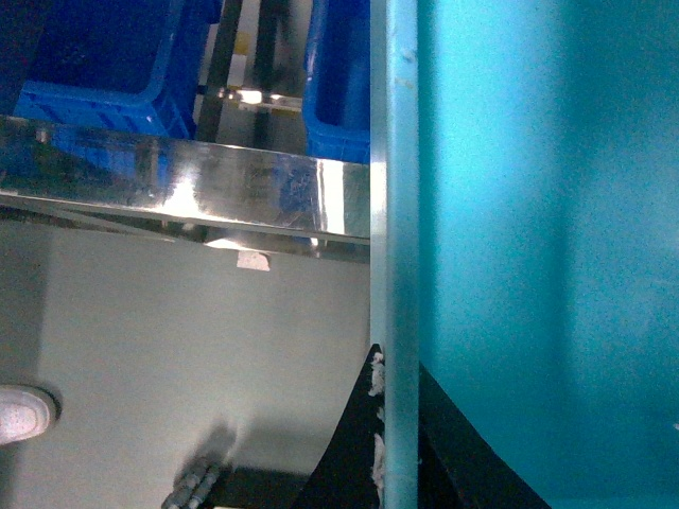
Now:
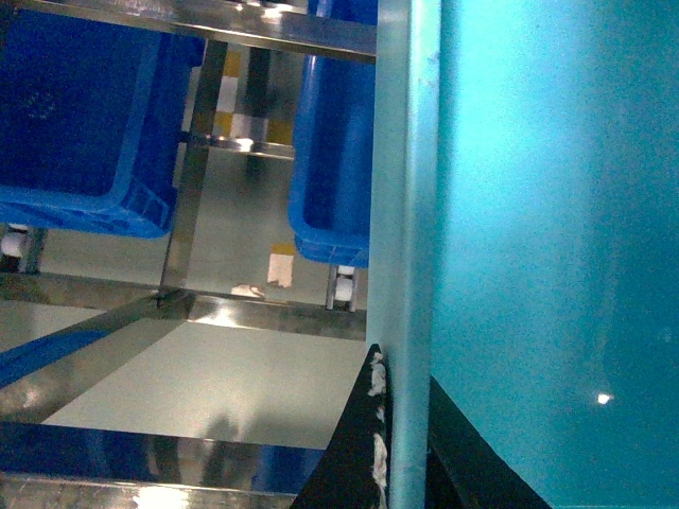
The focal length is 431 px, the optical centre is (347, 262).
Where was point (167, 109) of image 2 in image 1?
[191, 45]
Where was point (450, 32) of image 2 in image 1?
out of view
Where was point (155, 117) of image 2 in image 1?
[183, 43]
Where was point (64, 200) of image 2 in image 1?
[105, 96]
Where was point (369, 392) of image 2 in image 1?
on the gripper
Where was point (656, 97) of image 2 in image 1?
out of view
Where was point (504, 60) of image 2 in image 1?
out of view
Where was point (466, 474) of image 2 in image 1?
on the gripper
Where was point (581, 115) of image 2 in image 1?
out of view
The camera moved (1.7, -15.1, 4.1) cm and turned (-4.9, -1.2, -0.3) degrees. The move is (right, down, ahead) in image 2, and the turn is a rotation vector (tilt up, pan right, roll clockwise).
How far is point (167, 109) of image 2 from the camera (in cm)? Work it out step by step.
Same point in image 1: (191, 45)
Lens distortion: small
With the camera's turn undone = (191, 45) rotated by (4.9, 1.2, 0.3) degrees = (195, -2)
Disparity in y = -2 − 109 = -111 px
Pixels from centre = -2 − 262 = -264 px
Depth = (focal length × move down − pixels from centre × move ahead) ÷ disparity = (431 × (-15.1) − (-264) × 4.1) ÷ (-111) = (-6508.1 − (-1082.4)) ÷ (-111) = -5425.7 ÷ (-111) = 48.9 cm
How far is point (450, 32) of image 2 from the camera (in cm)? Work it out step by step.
Same point in image 1: out of view, so can't triangulate
Depth ≈ 16.4 cm
